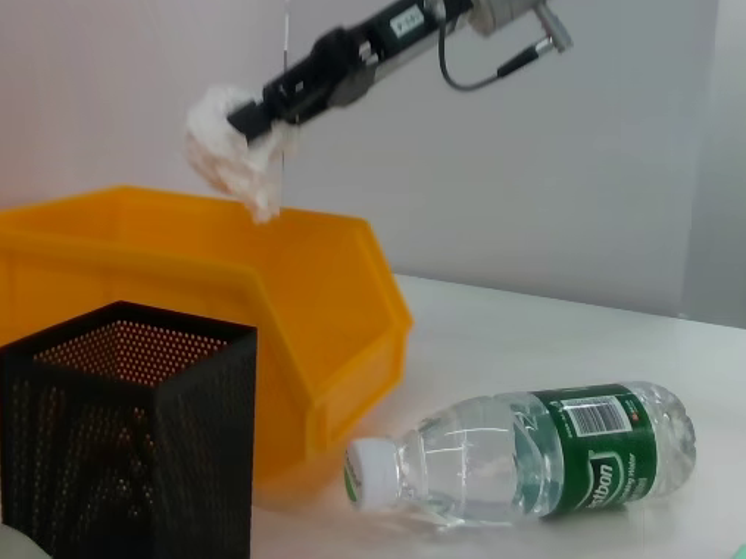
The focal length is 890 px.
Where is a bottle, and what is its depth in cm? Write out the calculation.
Position in the image: (499, 459)
Opposite edges: (344, 477), (694, 436)
Size in the image = √((694 − 344)² + (477 − 436)²) = 352 px
True size ≈ 18.2 cm
Distance = focal length × true size ÷ size in the image = 890 × 18.2 ÷ 352 = 46.0 cm
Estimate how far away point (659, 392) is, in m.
0.48
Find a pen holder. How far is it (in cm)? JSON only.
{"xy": [125, 403], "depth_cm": 31.6}
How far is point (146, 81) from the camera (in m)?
0.69
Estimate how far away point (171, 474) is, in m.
0.33
